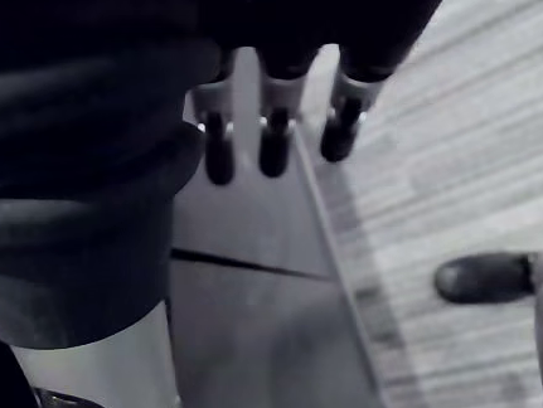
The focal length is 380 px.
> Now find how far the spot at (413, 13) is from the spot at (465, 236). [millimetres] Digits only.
525
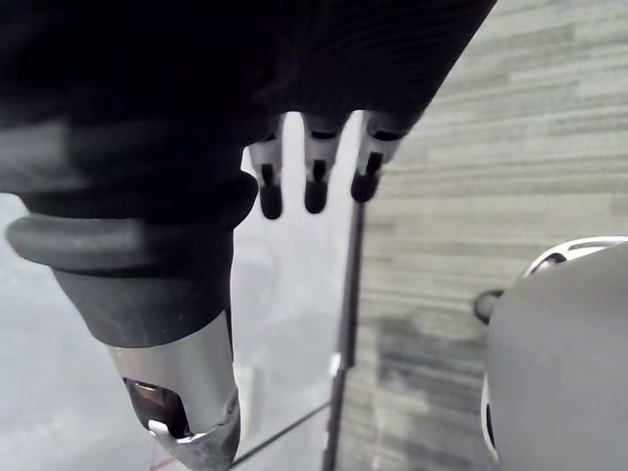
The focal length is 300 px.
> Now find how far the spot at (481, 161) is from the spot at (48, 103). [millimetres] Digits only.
639
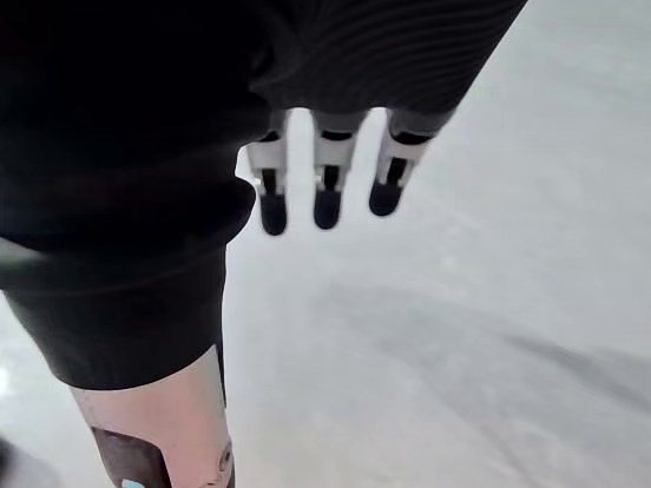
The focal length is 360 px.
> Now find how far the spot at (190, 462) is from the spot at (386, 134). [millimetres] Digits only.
109
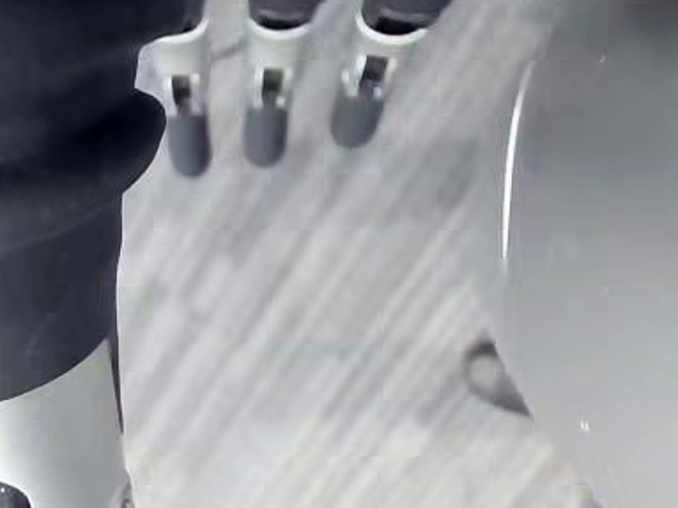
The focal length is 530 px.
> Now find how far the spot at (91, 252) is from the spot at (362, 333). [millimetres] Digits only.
554
